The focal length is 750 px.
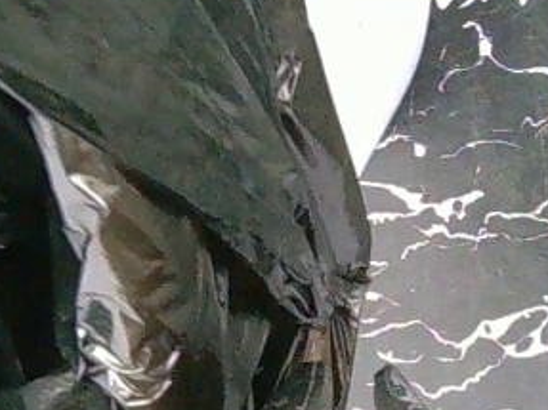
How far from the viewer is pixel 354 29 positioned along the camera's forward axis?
0.347m

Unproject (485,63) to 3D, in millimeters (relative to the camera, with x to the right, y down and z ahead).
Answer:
(91, -60, 318)

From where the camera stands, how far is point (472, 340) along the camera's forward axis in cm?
37.3

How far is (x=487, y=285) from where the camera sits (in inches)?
14.01

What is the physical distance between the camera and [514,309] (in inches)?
13.87

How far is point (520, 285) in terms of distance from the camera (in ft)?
1.134

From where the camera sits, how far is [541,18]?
0.976 ft

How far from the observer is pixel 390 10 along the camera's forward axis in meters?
0.334

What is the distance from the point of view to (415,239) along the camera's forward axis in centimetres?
37.1

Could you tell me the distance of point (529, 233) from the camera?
33.4 centimetres
